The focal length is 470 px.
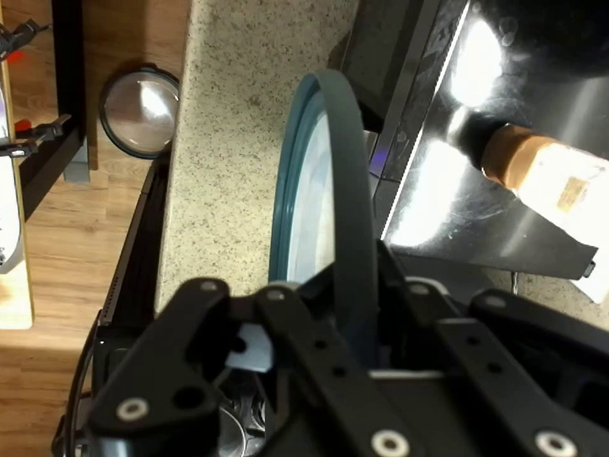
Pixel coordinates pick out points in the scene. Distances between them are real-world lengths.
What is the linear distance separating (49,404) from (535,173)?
2.252m

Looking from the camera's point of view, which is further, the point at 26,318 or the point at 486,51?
the point at 26,318

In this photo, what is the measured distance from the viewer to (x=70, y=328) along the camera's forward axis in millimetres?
1863

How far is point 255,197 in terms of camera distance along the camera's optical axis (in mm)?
798

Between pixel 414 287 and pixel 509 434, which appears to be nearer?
pixel 509 434

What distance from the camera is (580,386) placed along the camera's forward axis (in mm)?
110

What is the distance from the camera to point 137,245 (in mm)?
1097

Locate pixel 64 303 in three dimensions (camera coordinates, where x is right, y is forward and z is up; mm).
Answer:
(-958, 1805, -298)

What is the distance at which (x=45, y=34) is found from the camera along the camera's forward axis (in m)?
1.366

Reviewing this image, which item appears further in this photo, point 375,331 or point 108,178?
point 108,178

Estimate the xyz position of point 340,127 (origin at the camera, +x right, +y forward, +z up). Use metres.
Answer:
(0.012, 0.156, 0.034)

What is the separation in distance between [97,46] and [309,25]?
99.9 centimetres

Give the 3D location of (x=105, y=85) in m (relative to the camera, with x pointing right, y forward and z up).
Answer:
(-0.635, 1.451, 0.457)

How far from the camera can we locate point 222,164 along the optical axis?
0.761m

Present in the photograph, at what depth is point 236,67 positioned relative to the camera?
696mm

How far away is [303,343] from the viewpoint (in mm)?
97

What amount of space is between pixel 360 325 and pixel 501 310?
0.119ft

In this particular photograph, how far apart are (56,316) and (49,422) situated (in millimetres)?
609

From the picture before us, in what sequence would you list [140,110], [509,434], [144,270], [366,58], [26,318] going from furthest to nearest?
[140,110], [144,270], [26,318], [366,58], [509,434]

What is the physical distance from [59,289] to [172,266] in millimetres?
1196

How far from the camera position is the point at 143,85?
1471mm

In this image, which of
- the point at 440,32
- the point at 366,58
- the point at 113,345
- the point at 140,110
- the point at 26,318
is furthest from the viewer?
the point at 140,110

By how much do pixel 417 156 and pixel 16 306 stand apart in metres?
0.821
